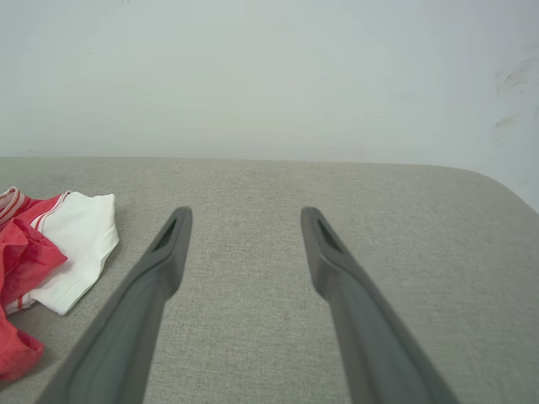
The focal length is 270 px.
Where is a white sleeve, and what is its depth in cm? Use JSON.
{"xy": [79, 225], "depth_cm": 30.0}
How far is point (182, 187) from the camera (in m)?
0.390
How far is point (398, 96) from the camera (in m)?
0.530
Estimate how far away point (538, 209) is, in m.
0.636
